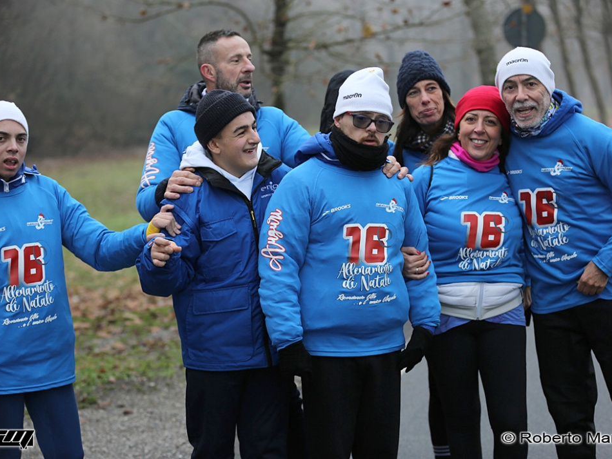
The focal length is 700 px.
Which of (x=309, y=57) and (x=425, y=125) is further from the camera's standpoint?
(x=309, y=57)

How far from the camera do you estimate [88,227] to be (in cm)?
378

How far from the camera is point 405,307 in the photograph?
3.40m

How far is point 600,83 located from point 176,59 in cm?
6471

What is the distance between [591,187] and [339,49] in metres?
7.44

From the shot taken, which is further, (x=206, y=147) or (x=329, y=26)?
(x=329, y=26)

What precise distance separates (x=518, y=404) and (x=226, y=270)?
5.27ft

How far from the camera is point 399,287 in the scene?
338 cm

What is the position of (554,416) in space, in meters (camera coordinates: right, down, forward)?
(1.34, 1.01, 3.76)

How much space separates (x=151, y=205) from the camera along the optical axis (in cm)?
376

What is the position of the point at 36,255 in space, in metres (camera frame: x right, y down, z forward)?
(-1.35, 0.13, 3.53)

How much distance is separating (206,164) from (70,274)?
9.48 metres

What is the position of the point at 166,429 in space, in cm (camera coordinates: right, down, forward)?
(-107, 153, 538)

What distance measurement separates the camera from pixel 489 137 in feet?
12.1

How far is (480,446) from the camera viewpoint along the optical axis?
12.1 ft

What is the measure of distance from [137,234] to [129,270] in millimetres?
9705

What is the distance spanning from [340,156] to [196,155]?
2.39ft

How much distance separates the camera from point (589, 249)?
11.9 ft

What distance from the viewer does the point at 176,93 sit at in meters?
17.9

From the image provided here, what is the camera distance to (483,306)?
11.8 ft

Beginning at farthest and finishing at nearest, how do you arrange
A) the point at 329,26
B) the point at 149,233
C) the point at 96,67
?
the point at 96,67
the point at 329,26
the point at 149,233

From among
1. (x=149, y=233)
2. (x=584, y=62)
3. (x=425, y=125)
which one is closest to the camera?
(x=149, y=233)

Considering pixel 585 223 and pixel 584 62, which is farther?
pixel 584 62
